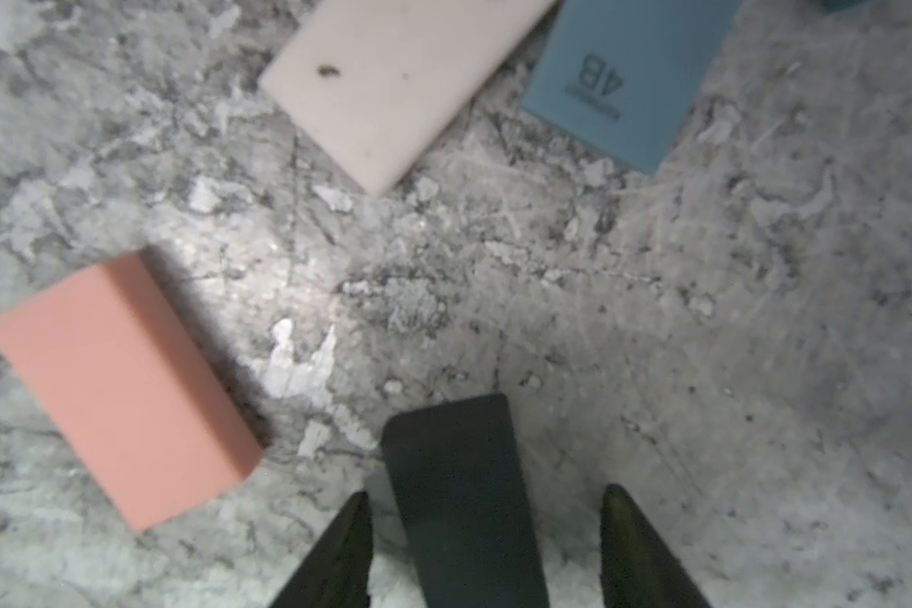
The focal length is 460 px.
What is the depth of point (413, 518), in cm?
9.0
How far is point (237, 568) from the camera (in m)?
0.100
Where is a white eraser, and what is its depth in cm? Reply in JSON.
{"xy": [418, 19], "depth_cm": 6.9}
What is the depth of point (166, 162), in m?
0.082
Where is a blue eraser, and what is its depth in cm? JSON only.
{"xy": [650, 19], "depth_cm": 7.1}
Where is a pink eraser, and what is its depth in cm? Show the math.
Position in the image: (122, 383)
Edges: (56, 284), (200, 504)
Size in pixels = sqrt((200 - 56)^2 + (504 - 284)^2) = 263 px
Actual size: about 4.4 cm
Distance from the camera = focal length * actual size / size in pixels = 460 * 4.4 / 263 = 7.7 cm
